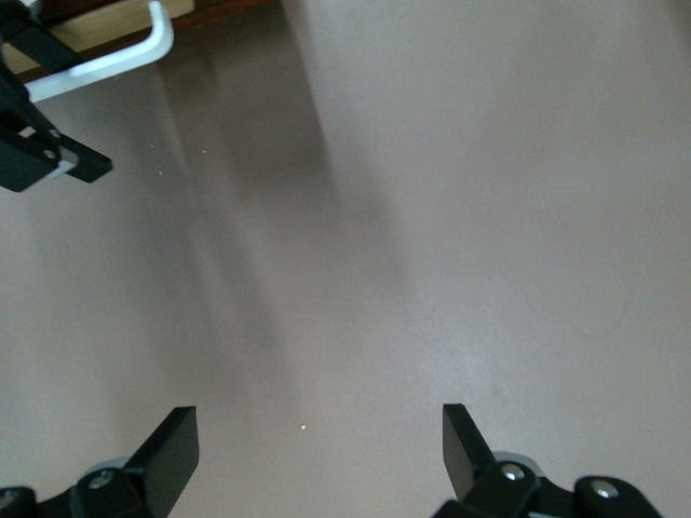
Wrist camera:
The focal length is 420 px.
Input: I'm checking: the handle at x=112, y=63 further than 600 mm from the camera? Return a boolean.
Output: false
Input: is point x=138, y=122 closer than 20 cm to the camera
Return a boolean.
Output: false
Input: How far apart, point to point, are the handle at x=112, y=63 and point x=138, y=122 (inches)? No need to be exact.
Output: 7
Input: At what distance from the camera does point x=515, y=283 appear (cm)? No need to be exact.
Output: 41
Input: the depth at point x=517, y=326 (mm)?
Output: 411
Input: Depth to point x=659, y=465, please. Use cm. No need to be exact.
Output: 40
